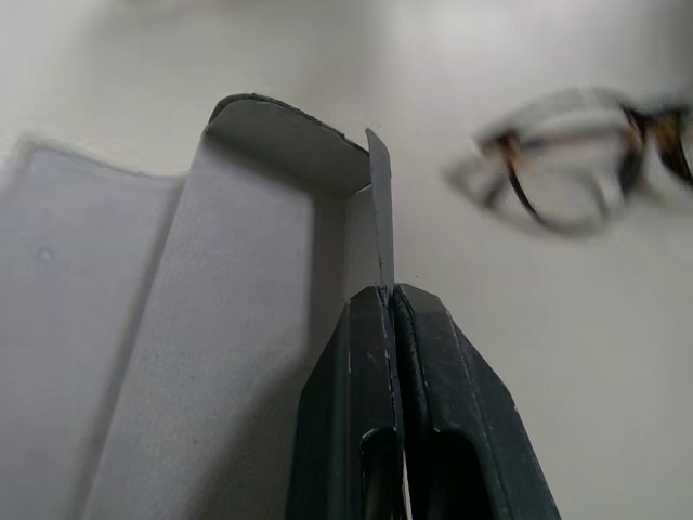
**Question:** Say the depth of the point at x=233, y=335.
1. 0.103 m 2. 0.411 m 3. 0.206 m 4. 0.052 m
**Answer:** 1. 0.103 m

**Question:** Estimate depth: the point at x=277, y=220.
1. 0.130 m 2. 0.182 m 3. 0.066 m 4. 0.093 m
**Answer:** 1. 0.130 m

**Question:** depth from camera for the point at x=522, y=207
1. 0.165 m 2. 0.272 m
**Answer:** 1. 0.165 m

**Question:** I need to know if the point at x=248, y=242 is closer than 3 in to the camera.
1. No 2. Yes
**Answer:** 1. No

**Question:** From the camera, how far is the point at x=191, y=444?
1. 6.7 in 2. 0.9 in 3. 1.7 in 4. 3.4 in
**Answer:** 4. 3.4 in

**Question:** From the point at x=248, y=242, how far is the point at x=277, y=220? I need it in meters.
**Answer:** 0.013 m

